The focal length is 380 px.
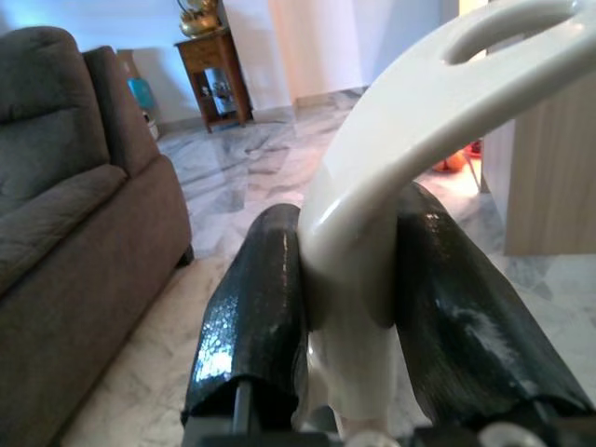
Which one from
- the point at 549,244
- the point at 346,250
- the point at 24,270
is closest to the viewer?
the point at 346,250

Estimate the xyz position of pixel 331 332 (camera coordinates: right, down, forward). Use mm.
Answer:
(7, 24, 81)

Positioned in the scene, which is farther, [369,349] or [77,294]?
[77,294]

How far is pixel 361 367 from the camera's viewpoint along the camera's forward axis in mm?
90

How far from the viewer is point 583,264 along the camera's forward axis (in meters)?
1.060

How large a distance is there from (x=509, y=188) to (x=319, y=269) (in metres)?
1.116

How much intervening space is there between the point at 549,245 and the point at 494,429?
1238 millimetres

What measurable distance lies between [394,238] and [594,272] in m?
1.253

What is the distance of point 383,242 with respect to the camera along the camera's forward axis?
0.214ft

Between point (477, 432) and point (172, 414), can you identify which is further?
point (172, 414)

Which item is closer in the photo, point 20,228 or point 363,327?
point 363,327

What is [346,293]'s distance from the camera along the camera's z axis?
2.77 inches

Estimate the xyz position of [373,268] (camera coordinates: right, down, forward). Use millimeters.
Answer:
(14, 9, 67)

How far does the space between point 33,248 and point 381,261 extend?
0.983 metres

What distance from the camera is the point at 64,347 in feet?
2.907

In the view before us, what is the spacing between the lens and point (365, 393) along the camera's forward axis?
0.323 feet

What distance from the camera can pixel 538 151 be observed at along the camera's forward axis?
0.941 meters

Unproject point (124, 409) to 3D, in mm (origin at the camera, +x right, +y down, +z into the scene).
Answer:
(-465, 509, 1007)

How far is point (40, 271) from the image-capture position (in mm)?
847

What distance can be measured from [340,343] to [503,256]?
4.084 feet

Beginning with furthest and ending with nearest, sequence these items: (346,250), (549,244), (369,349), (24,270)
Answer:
1. (549,244)
2. (24,270)
3. (369,349)
4. (346,250)

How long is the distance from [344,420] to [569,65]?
0.334 feet

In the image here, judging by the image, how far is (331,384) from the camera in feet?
0.315
